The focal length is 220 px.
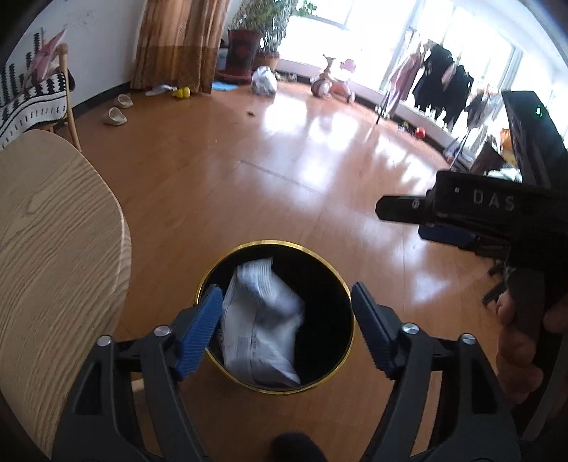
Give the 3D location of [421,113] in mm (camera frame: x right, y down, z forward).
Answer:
(1782, -1524, 2132)

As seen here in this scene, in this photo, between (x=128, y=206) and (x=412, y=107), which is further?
(x=412, y=107)

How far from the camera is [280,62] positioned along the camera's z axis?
87.30 inches

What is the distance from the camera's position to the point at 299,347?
433 millimetres

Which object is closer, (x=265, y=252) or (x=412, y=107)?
(x=265, y=252)

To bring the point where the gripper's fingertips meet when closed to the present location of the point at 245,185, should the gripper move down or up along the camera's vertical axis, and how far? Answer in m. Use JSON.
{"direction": "up", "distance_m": 0.208}

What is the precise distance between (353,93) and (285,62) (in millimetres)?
961

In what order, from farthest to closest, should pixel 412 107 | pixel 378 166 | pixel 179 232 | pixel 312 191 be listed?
pixel 412 107 → pixel 378 166 → pixel 312 191 → pixel 179 232

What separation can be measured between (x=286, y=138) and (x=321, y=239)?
2.302 ft

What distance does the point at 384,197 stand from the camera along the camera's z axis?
13.5cm

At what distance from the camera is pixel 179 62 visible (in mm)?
1227

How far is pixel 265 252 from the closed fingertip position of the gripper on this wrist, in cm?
24.0

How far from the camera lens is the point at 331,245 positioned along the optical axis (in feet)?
2.420

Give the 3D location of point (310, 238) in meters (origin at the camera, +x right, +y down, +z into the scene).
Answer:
(0.086, 0.025, 0.732)

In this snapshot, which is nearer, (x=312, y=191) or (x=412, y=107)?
(x=312, y=191)

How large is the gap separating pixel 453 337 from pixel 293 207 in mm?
848

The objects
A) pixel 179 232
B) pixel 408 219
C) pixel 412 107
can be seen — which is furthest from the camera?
pixel 412 107

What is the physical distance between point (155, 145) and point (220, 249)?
2.239 feet

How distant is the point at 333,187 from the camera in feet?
3.170

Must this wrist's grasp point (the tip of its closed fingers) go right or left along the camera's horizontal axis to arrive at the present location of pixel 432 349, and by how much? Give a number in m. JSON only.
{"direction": "right", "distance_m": 0.054}

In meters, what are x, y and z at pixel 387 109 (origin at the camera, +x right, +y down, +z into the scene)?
(1.112, -1.308, 1.896)

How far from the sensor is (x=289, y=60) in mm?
2182

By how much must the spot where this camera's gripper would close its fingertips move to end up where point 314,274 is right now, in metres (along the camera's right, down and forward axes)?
(0.054, 0.044, 0.254)

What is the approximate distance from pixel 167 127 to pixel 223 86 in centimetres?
95.5

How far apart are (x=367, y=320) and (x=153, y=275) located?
0.582 m

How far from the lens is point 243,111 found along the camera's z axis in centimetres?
129.5

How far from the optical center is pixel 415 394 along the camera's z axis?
41 millimetres
